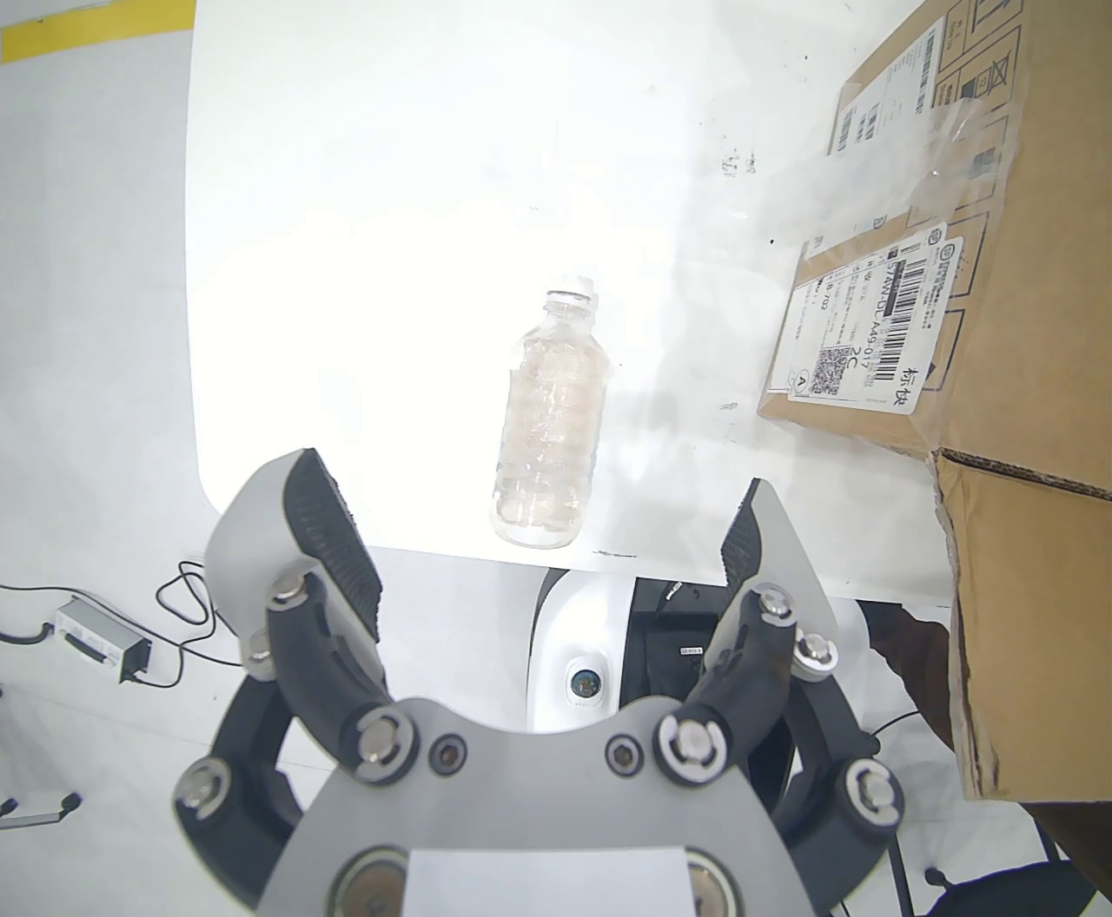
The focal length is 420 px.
The bottle near [558, 367]: how long? I need it in mm. Just the number. 199
